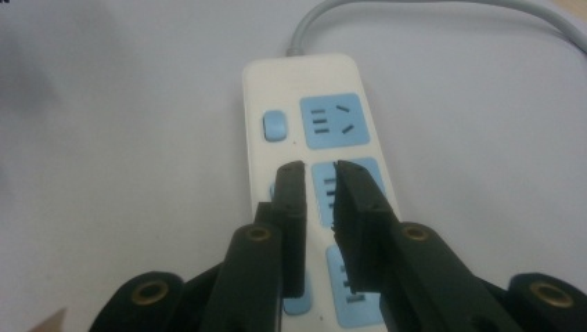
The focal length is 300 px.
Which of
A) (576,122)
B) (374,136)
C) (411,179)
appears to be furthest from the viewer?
(576,122)

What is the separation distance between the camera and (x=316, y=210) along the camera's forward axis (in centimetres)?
14.5

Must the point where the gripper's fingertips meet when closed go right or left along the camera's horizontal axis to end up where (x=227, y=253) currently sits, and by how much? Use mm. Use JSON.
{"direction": "left", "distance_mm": 23}

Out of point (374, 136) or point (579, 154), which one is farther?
point (579, 154)

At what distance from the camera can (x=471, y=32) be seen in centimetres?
24.0

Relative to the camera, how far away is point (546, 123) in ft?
0.672

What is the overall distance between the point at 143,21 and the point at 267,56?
0.344 ft

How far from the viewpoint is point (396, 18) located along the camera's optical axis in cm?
24.5

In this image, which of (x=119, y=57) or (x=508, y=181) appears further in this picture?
(x=119, y=57)

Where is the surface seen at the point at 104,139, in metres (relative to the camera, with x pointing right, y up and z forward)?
(-0.120, 0.017, 0.191)

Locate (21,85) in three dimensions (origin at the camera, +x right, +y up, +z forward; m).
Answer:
(-0.187, 0.056, 0.206)

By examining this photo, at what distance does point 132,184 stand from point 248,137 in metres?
0.078

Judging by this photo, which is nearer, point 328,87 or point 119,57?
point 328,87

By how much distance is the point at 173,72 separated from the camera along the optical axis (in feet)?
0.704

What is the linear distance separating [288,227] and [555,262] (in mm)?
177

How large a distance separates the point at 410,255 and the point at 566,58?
0.884ft

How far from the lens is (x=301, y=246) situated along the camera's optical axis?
0.252 feet

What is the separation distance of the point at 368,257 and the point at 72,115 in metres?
0.213

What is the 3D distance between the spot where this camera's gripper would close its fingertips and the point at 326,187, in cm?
3.8

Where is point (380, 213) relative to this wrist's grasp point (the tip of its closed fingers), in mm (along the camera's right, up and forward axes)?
(12, -5, -39)

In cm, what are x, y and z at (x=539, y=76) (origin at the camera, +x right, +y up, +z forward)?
(18.3, 6.6, 22.2)

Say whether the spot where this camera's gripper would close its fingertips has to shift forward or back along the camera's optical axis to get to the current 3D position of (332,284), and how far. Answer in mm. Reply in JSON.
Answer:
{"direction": "forward", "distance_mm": 18}

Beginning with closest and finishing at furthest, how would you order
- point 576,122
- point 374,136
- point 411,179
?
point 374,136
point 411,179
point 576,122

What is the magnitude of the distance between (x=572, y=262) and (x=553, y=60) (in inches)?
6.11

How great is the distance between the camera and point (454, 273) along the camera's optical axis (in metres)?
0.058

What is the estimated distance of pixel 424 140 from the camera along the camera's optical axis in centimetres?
19.7

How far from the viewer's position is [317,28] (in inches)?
9.36
